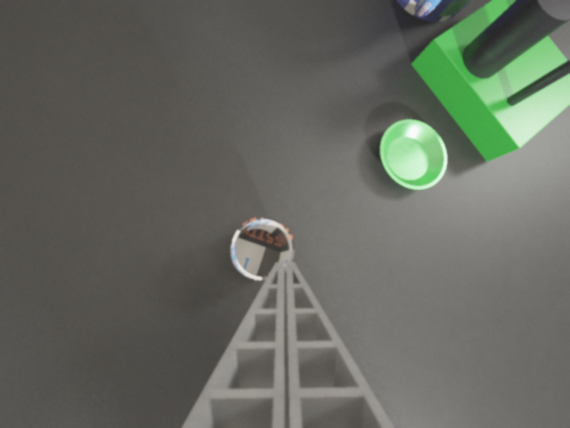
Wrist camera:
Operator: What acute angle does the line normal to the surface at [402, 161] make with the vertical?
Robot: 0°
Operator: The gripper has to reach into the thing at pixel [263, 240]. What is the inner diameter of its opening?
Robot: 32 mm
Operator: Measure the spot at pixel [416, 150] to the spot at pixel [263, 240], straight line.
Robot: 131 mm
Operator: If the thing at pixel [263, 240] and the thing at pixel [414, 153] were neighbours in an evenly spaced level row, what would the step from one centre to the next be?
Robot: 129 mm
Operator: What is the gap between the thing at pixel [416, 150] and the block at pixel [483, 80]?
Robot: 30 mm
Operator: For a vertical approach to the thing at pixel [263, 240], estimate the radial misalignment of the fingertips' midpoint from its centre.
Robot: 14 mm
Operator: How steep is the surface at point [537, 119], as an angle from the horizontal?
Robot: 0°
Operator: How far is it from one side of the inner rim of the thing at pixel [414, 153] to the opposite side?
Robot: 47 mm
